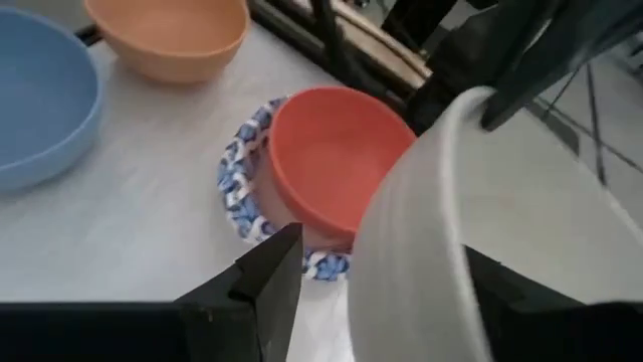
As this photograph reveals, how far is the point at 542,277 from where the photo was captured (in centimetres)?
16.6

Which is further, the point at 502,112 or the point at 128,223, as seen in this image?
the point at 128,223

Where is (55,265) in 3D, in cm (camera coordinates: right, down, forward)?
(-22.2, 6.8, 26.5)

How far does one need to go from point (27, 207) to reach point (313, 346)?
0.281 meters

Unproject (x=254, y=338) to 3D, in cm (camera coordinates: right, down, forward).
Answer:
(-1.3, 2.8, 5.8)

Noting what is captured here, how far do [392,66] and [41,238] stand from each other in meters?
0.482

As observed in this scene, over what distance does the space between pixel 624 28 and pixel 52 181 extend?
395 millimetres

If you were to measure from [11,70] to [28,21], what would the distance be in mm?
47

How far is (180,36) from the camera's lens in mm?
377

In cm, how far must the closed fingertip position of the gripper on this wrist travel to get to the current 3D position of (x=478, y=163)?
8.7

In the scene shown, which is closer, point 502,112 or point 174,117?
point 502,112

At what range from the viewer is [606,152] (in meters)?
2.435

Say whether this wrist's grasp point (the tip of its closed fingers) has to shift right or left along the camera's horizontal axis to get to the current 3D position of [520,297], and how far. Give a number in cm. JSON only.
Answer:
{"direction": "right", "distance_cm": 2.5}

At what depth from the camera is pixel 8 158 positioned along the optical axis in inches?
10.43

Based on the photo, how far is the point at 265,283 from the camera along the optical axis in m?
0.065

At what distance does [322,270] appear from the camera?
264 mm

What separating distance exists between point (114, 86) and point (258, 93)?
15.5 centimetres

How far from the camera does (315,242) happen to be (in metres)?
0.268

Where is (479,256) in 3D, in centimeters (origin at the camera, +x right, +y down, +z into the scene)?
(3.7, 1.8, 7.8)

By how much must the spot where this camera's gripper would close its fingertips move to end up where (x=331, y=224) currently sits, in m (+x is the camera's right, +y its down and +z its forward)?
(-0.006, 0.012, 0.134)

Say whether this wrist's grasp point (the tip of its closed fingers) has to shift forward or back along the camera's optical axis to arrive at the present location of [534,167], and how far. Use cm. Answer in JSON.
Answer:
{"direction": "forward", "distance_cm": 5.4}

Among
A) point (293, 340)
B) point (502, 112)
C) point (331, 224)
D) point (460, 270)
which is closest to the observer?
point (460, 270)

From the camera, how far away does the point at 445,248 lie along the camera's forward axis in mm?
65

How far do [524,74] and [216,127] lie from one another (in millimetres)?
304

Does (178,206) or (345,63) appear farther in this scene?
(345,63)

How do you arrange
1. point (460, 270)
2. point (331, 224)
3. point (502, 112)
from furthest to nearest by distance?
point (331, 224) > point (502, 112) > point (460, 270)

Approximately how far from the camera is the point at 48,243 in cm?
26.9
